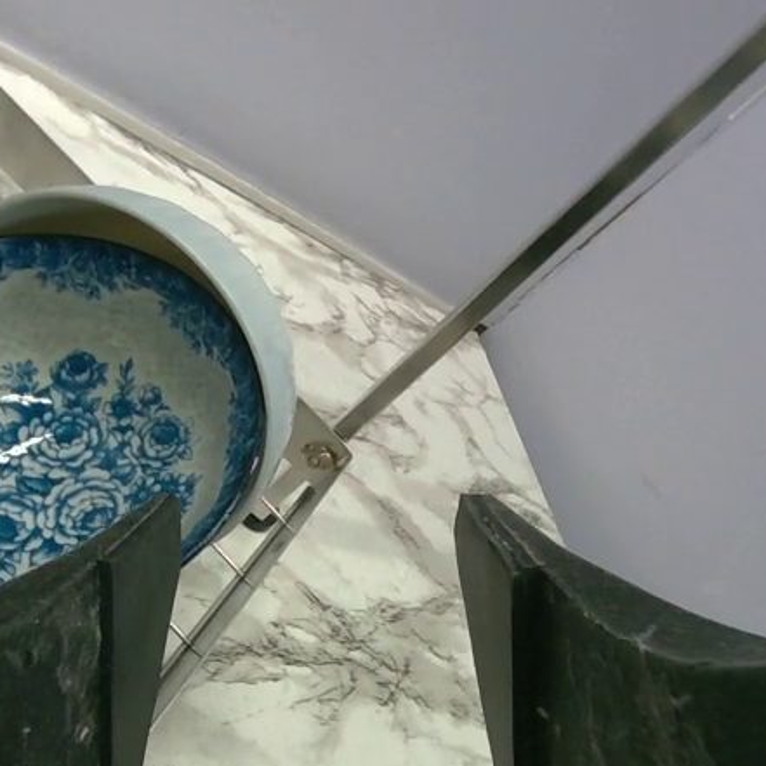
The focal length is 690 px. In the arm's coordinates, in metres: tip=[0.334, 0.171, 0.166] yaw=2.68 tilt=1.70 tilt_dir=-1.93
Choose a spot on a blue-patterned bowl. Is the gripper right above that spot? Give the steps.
Blue-patterned bowl: at (18, 389)
Going straight down, the gripper lands at: (50, 746)
Offset right in the image: about -0.062 m
Offset up in the image: about 0.072 m
Image right, in the arm's axes = (cos(yaw), sin(yaw)) = (cos(2.68), sin(2.68)) = (-0.895, 0.445)
Image up, in the arm's axes = (-sin(yaw), cos(yaw)) = (-0.445, -0.895)
Move = offset right * image right + offset up * image up = -0.062 * (-0.895, 0.445) + 0.072 * (-0.445, -0.895) = (0.023, -0.092) m
Goal = tip + move = (0.334, 0.171) + (0.023, -0.092) = (0.357, 0.079) m
Length of the move = sqrt(0.023^2 + (-0.092)^2) = 0.095 m
Lined up (within 0.02 m)? 0.095 >= 0.02, so no
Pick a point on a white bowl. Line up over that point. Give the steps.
White bowl: at (157, 226)
Going straight down, the gripper lands at: (50, 746)
Offset right in the image: about -0.054 m (measured parallel to the ground, though from here the point appears right of the landing spot)
Offset up in the image: about 0.069 m
Image right, in the arm's axes = (cos(yaw), sin(yaw)) = (cos(2.68), sin(2.68)) = (-0.895, 0.445)
Image up, in the arm's axes = (-sin(yaw), cos(yaw)) = (-0.445, -0.895)
Move = offset right * image right + offset up * image up = -0.054 * (-0.895, 0.445) + 0.069 * (-0.445, -0.895) = (0.018, -0.086) m
Goal = tip + move = (0.334, 0.171) + (0.018, -0.086) = (0.352, 0.085) m
Length of the move = sqrt(0.018^2 + (-0.086)^2) = 0.088 m
Already lined up (within 0.02 m)? 0.088 >= 0.02, so no
